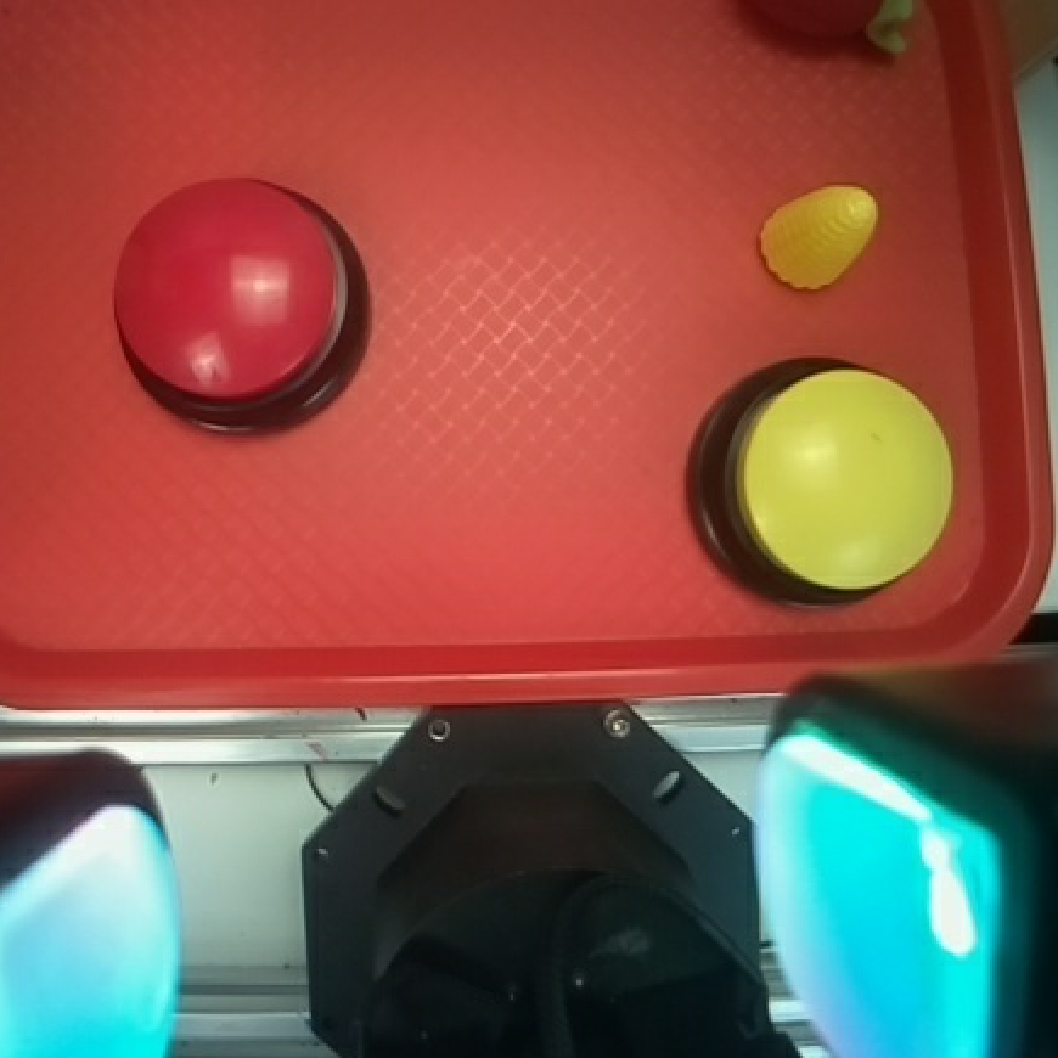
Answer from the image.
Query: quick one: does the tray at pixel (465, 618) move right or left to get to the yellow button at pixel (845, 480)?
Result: right
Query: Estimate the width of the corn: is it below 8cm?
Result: yes
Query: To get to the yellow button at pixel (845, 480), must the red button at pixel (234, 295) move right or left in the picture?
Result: right
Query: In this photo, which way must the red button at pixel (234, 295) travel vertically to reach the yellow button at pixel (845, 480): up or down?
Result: down
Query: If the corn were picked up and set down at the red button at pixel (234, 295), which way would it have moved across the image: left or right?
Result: left
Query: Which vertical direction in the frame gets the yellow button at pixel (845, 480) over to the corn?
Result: up
